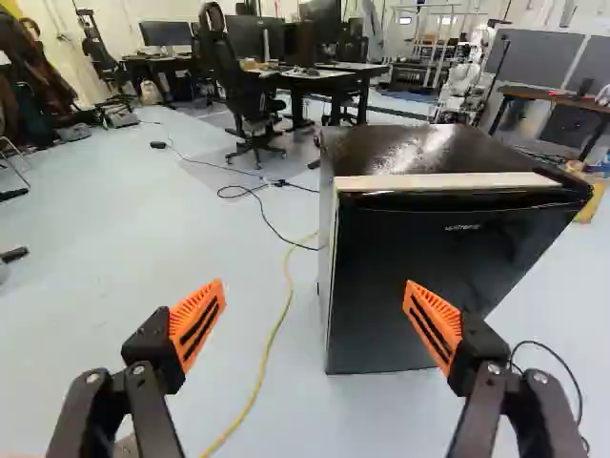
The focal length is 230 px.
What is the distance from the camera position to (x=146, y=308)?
3.599ft

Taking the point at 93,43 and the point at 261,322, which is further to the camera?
the point at 93,43

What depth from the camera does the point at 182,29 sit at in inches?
133.34

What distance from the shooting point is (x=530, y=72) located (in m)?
2.369

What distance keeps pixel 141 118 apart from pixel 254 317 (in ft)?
15.179

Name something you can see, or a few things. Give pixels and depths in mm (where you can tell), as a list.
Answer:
- yellow cable [272, 338]
- fridge [429, 268]: 498 mm

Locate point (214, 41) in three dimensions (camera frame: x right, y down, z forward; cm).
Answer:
(-70.7, -138.9, 155.7)

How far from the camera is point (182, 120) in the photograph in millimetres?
3707

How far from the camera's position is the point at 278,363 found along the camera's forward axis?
90.9 cm

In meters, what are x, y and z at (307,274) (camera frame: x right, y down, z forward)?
(-0.044, 0.192, 1.250)

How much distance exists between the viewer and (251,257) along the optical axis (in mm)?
1354

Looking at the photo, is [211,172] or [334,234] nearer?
[334,234]

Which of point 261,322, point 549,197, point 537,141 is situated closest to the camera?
point 549,197

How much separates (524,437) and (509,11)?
8413 millimetres

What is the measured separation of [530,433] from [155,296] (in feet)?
4.622

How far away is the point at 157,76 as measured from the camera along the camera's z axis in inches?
170.89

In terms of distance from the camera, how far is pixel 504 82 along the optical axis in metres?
2.522

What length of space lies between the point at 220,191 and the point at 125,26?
4.716m
